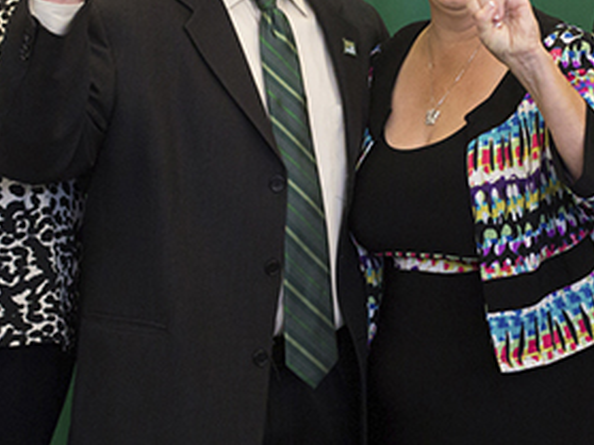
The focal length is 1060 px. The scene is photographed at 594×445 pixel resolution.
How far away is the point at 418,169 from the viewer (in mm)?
1825

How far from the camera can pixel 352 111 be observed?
1.94 meters

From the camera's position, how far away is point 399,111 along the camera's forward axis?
1.98 metres

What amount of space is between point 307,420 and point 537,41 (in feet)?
2.42

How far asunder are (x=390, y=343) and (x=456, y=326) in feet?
0.43

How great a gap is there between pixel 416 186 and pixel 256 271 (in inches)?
12.2

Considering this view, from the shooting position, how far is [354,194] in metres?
1.89

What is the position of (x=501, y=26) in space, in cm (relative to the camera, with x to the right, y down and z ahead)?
(32, -30, 161)

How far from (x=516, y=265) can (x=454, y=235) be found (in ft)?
0.37

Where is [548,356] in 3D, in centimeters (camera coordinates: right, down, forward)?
(42, 22, 175)

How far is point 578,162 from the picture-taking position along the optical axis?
1.65 m

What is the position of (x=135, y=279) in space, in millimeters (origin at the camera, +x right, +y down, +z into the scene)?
(-260, 91, 1751)

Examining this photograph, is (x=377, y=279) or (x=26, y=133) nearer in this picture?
(x=26, y=133)

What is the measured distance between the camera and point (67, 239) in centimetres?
188

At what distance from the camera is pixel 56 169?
166 centimetres

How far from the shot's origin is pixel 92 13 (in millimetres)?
1747

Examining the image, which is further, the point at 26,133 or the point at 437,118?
the point at 437,118

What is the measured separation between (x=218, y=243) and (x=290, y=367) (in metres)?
0.24

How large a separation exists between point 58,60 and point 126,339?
468 mm

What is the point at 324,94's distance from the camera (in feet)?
6.31
